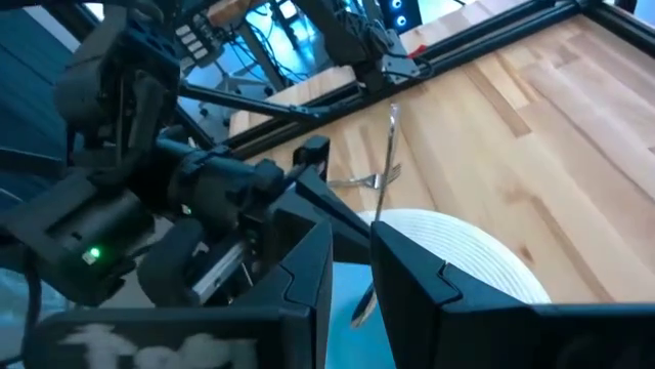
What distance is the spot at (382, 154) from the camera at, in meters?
0.557 meters.
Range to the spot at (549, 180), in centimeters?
41.8 centimeters.
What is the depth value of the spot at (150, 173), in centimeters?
23.4 centimeters.
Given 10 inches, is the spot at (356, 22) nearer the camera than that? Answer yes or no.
No.
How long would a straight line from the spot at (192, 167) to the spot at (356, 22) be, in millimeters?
417 millimeters.
